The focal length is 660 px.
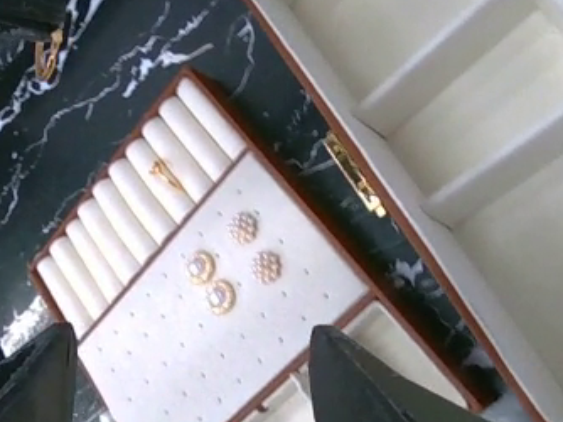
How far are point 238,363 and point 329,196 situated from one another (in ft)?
0.292

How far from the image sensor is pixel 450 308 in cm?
28.5

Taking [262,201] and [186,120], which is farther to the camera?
[186,120]

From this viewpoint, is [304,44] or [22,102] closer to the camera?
[304,44]

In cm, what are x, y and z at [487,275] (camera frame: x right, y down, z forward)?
(8.1, 2.6, 27.3)

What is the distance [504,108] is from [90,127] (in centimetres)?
23.9

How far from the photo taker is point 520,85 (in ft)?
0.916

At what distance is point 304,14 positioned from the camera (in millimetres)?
330

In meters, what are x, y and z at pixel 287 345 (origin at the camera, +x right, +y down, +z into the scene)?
(0.002, 0.059, 0.292)

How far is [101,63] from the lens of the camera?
1.318 feet

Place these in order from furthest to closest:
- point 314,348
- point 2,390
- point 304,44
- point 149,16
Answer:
1. point 149,16
2. point 304,44
3. point 314,348
4. point 2,390

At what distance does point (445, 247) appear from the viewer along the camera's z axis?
24.6 centimetres

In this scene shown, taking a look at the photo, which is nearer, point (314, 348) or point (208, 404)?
point (314, 348)

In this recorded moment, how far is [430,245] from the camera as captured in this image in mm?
227

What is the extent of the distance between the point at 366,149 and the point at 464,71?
0.071 m

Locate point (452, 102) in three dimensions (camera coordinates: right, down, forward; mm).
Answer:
(71, -45, 290)

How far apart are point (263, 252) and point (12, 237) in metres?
0.208

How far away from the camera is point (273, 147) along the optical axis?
335 millimetres

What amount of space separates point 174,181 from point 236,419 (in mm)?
122

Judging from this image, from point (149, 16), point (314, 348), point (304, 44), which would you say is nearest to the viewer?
point (314, 348)

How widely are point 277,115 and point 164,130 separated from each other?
5.9 cm

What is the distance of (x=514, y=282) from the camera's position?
10.58 inches

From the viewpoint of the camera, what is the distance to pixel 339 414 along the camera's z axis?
0.118 meters
